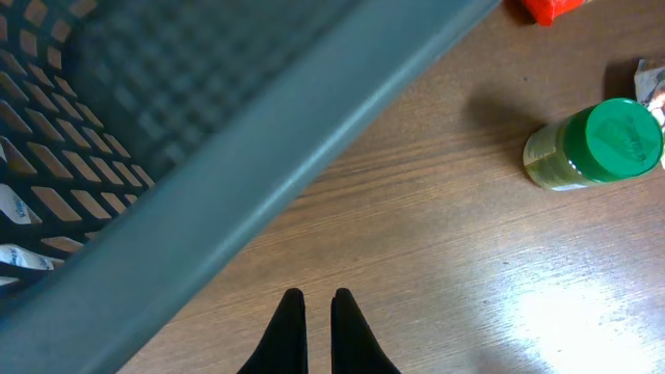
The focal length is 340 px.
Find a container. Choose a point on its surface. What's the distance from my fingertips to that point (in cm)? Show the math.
Where the fingertips would meet: at (329, 307), depth ≈ 9.5 cm
Container: at (599, 149), depth ≈ 26.3 cm
Forward = object depth − fingertip depth = 26.3 − 9.5 = 16.8 cm
Right of the fingertips ≈ 21.1 cm
Down from the fingertips ≈ -6.4 cm
Distance = √(forward² + right² + down²) = √(16.8² + 21.1² + (-6.4)²) = 27.7 cm
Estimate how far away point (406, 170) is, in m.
0.339
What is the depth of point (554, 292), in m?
0.331
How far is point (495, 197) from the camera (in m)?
0.341
